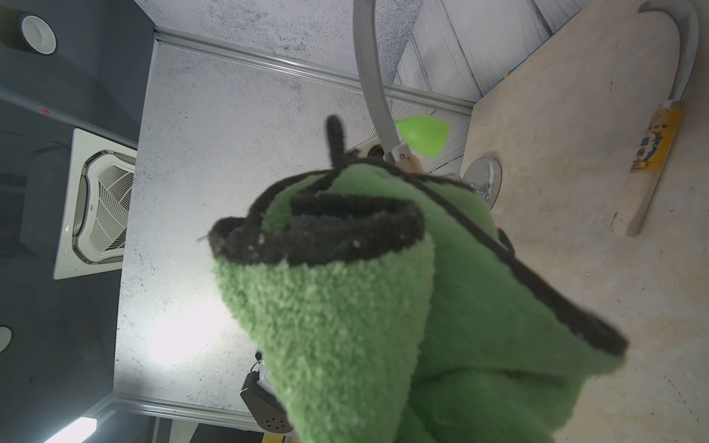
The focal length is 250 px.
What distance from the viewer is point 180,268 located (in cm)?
69.8

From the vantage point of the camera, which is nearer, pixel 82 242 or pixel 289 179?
pixel 289 179

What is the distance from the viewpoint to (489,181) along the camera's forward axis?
1.750 feet

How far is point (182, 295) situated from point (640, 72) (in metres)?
0.972

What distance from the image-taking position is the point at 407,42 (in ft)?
1.842

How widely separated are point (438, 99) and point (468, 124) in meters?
0.121

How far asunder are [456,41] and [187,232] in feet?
2.615

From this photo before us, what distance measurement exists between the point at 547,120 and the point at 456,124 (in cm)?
34.2

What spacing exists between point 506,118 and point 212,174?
0.747 metres

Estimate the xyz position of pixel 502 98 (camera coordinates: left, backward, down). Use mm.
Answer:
(-347, -565, -290)

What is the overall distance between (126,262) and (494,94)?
41.11 inches

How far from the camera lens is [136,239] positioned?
0.683 m

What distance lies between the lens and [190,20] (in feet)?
2.025

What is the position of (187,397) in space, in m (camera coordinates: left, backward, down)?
(0.466, -0.712, 0.433)

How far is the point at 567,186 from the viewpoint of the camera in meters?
0.365

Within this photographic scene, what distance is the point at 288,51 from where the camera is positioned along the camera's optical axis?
2.171ft

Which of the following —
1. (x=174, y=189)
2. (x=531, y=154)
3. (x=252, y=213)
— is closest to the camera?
(x=252, y=213)

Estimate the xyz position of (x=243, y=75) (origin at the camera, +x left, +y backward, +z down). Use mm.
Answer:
(298, -697, -420)

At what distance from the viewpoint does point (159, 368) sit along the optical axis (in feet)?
2.302

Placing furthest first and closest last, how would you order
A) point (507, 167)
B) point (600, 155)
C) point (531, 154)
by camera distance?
point (507, 167) > point (531, 154) > point (600, 155)

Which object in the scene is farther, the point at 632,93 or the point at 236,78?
the point at 236,78

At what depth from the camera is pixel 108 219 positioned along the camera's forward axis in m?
1.556
